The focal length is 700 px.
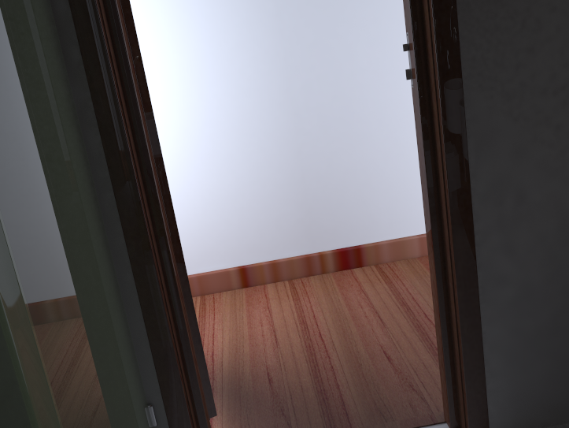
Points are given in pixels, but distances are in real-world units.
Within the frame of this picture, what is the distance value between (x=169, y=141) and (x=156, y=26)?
1.65ft

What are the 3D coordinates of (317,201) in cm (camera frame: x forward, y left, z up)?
(336, -16, 6)

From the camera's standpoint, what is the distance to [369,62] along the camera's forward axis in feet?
10.6

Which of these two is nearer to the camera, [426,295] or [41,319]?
[41,319]

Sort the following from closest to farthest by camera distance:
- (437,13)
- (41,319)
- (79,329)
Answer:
(41,319)
(79,329)
(437,13)

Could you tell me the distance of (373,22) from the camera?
3181 mm

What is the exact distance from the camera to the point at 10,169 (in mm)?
1099

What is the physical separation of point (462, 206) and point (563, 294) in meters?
0.39

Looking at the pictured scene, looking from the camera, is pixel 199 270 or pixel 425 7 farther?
pixel 199 270

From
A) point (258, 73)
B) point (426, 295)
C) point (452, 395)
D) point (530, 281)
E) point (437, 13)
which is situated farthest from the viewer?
point (258, 73)

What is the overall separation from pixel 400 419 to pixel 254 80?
1726 millimetres

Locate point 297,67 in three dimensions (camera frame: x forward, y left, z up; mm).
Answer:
(3203, -58, 663)

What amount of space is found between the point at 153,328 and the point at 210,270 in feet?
5.37

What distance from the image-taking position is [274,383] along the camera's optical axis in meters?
2.44

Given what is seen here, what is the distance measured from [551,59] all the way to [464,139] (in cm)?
28

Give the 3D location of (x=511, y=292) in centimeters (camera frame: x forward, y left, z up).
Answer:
(183, -60, -21)

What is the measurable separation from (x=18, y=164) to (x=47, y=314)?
9.7 inches

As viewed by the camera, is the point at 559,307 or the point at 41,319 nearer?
the point at 41,319

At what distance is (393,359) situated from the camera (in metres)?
2.46

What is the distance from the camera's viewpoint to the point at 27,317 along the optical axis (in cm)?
96

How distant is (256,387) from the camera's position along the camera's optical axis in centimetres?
243

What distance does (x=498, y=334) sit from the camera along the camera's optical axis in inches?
73.0

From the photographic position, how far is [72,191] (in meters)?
1.45
